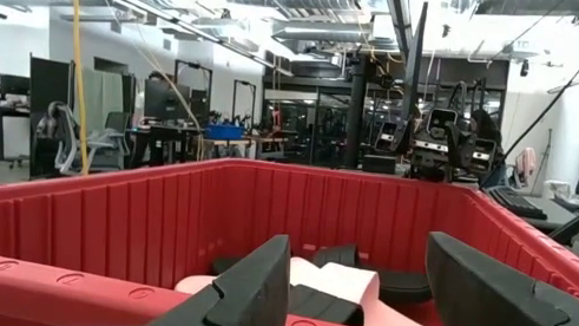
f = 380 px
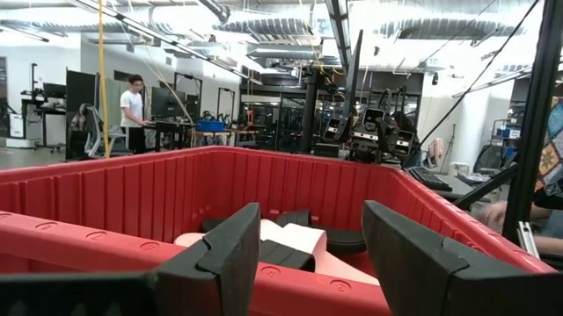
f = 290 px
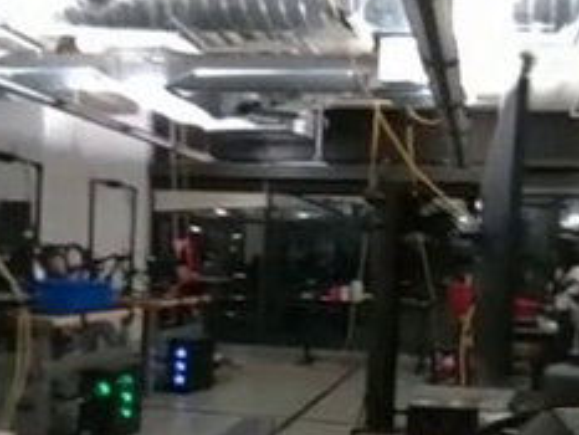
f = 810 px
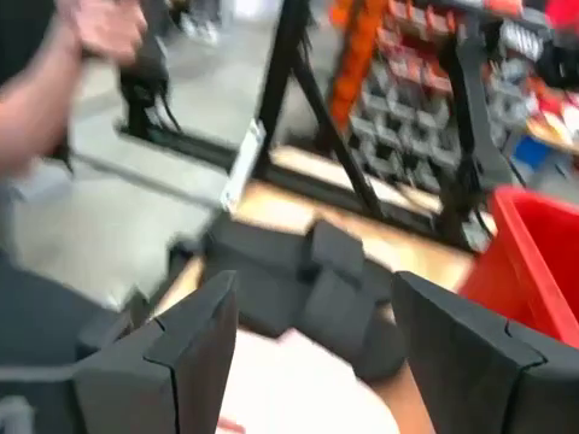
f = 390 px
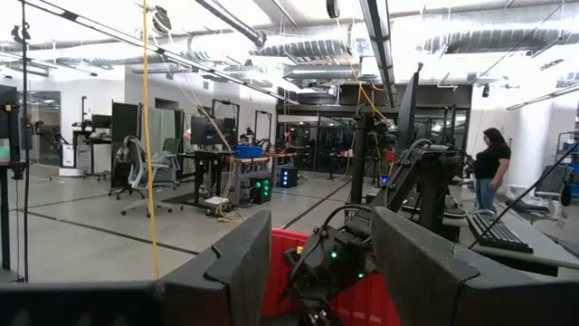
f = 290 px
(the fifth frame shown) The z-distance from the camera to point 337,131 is 597cm.
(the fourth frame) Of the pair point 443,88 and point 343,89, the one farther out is point 343,89.
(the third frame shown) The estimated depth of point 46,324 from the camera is 446cm.
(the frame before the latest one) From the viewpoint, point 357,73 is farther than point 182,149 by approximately 149cm.
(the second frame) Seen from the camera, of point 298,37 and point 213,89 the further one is point 213,89.
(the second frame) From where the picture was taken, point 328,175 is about 64cm away.
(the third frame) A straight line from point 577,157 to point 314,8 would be 222cm long.
